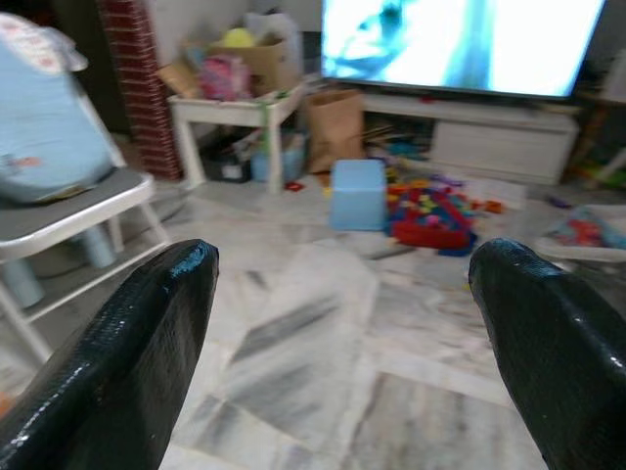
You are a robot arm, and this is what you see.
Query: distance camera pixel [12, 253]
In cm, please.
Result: 81.0 cm.
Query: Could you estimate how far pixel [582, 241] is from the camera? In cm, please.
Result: It's 118.3 cm away.
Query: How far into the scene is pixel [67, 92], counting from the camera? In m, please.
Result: Approximately 1.000 m.
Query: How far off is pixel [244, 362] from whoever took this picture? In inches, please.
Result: 40.8 in, roughly.
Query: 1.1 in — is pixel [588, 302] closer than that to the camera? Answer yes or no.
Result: no
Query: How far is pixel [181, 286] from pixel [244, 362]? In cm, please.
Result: About 102.8 cm.
